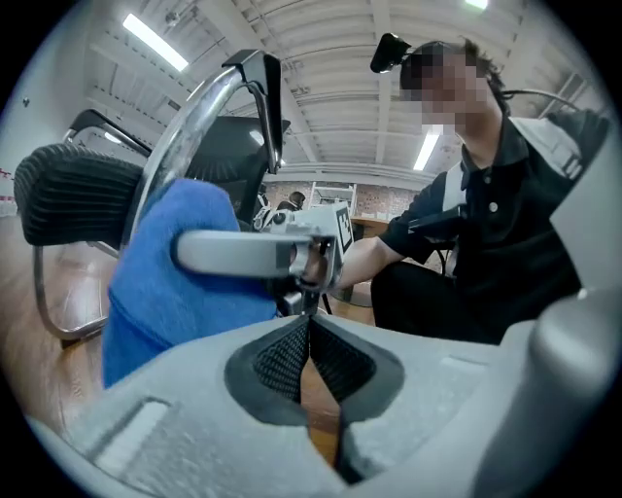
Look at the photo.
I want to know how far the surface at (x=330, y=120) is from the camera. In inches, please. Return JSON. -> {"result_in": 94.5}
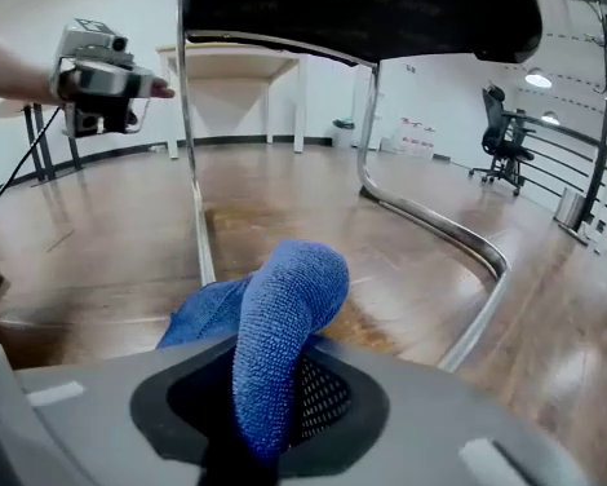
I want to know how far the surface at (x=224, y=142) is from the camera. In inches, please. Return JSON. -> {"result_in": 74.5}
